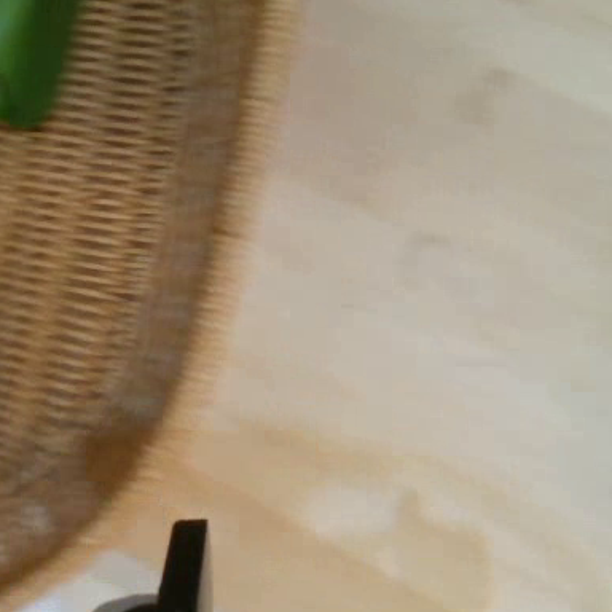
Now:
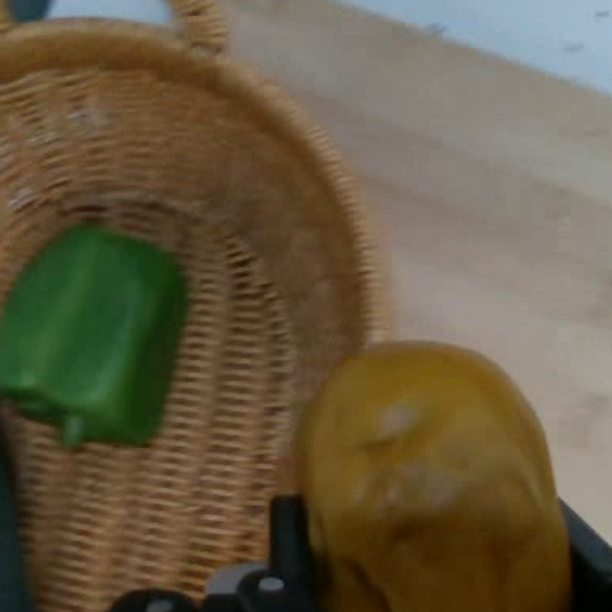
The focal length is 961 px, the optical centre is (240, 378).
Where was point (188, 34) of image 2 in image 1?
out of view
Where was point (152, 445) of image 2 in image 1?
[45, 129]
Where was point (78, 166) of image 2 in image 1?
out of view
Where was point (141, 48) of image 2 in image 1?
out of view
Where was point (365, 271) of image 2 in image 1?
out of view
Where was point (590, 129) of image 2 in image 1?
out of view
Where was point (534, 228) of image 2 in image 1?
out of view
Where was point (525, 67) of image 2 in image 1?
out of view
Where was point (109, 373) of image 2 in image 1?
out of view
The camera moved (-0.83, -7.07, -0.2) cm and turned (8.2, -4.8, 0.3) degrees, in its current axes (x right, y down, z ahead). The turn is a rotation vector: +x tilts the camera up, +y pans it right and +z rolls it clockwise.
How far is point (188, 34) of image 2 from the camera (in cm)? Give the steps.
In image 1: out of view, so can't triangulate
Depth ≈ 37.6 cm
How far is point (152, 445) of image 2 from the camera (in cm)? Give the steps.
In image 1: (45, 129)
Lens distortion: small
Without the rotation = (45, 129) rotated by (-8.2, 4.8, -0.3) degrees = (131, 275)
Parallax in y = 275 − 445 = -170 px
Pixels from centre = 275 − 378 = -103 px
Depth = (focal length × move down − pixels from centre × move ahead) ÷ parallax = (961 × (-7.07) − (-103) × (-0.2)) ÷ (-170) = (-6794.27 − 20.6) ÷ (-170) = -6814.87 ÷ (-170) = 40.1 cm
